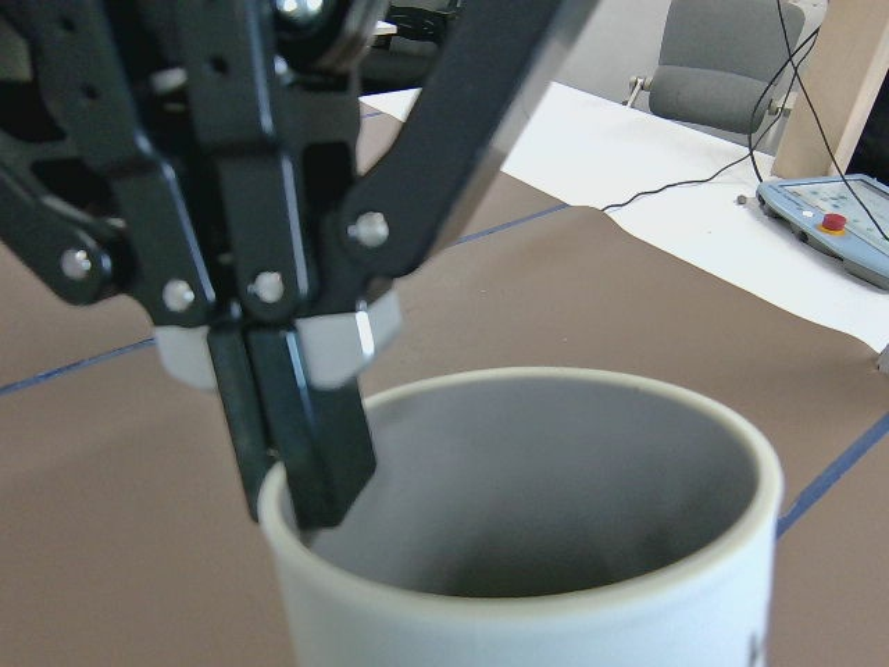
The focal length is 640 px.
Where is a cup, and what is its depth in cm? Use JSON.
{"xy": [550, 517], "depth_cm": 15.2}
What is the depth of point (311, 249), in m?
0.106
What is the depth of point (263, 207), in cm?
10.2
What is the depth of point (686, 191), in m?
1.074
